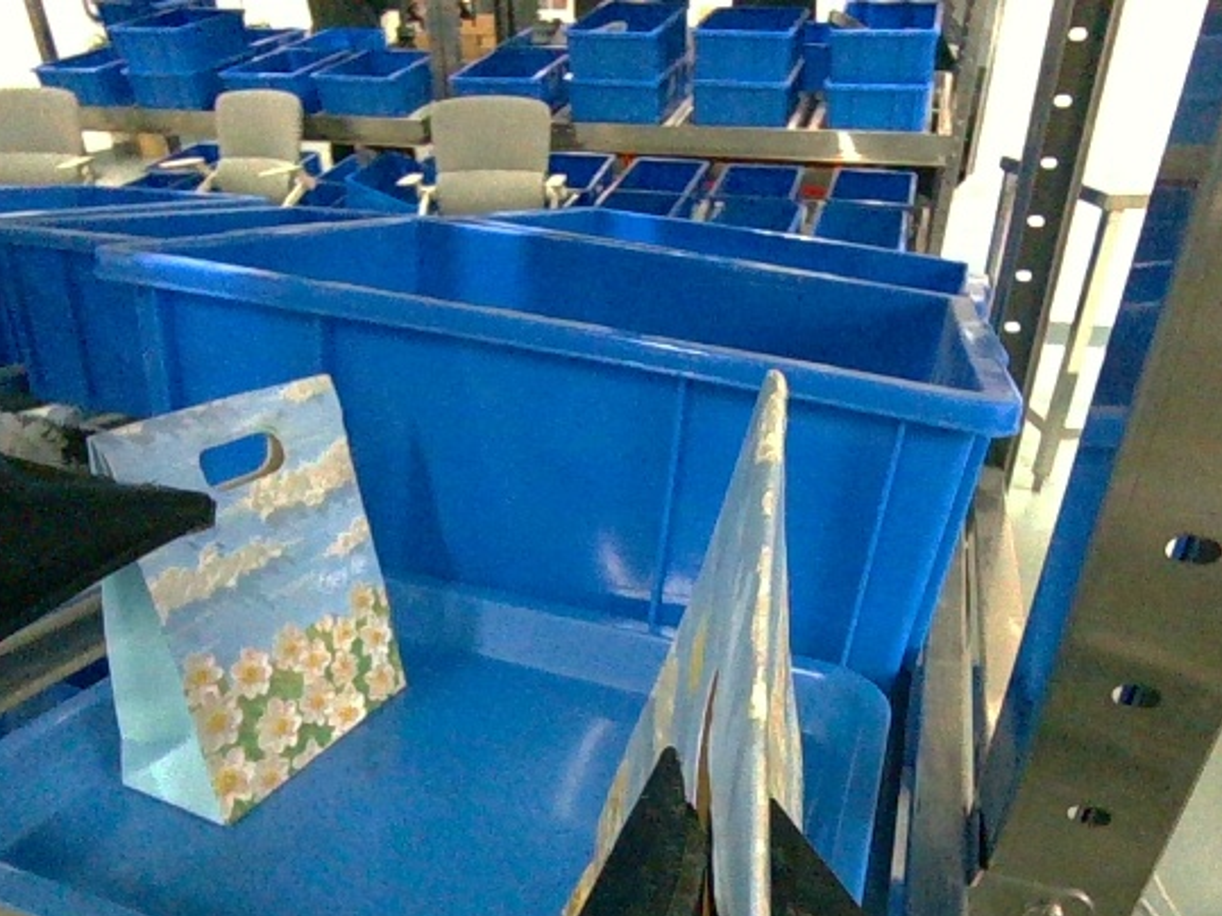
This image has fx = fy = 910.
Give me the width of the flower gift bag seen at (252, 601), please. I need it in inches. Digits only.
4.9

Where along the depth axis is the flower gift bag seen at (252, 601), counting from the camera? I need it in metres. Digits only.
0.359

